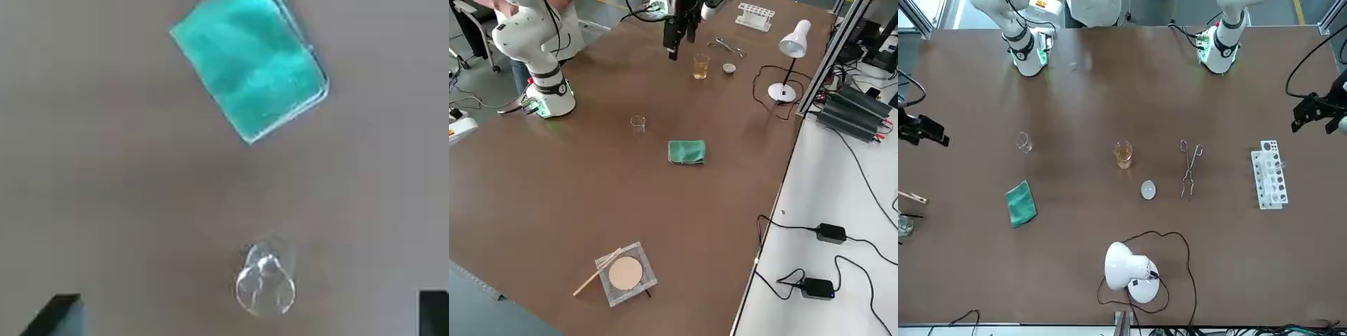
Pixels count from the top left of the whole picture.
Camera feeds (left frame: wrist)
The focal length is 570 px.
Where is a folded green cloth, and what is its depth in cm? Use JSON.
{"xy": [252, 61], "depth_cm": 58.7}
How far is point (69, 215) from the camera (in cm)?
64.1
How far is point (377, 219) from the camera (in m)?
0.62
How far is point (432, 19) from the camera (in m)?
0.58
